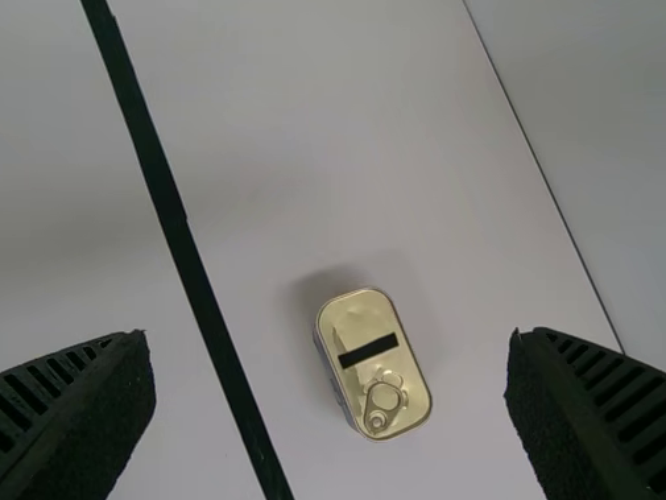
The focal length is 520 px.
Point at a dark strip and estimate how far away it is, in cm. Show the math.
Location: (385, 343)
Endpoints: (340, 363), (396, 338)
Size in pixels = sqrt((396 - 340)^2 + (363 - 338)^2) = 61 px
Physical size ≈ 4.3 cm
Distance = focal length * physical size / size in pixels = 520 * 4.3 / 61 = 36.7 cm
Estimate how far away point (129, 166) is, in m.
0.39
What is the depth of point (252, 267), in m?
0.39
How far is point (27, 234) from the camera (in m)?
0.36
